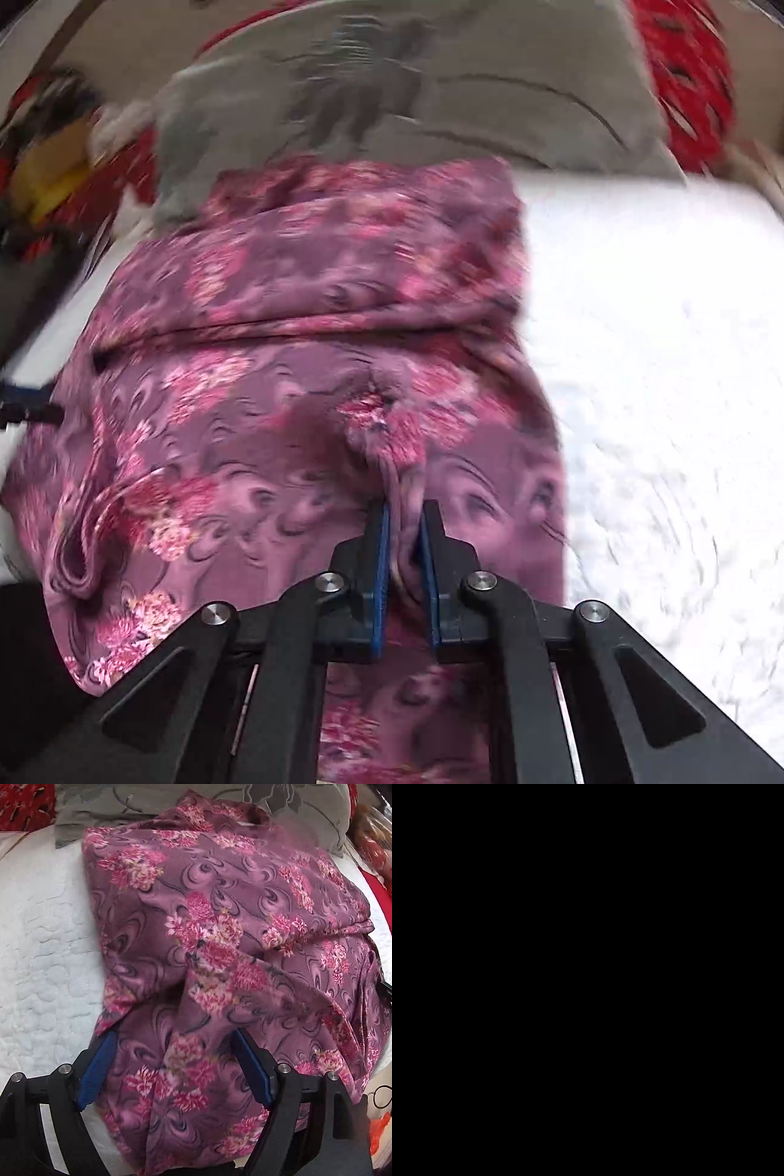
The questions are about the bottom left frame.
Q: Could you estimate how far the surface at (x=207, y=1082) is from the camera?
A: 4.4 inches
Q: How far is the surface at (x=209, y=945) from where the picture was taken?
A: 4.4 inches
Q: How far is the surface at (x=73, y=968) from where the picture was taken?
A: 5.0 inches
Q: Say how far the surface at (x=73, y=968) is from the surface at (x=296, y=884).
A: 9.1 inches
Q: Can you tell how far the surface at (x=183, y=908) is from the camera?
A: 4.8 inches
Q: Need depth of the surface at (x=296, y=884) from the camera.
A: 6.3 inches
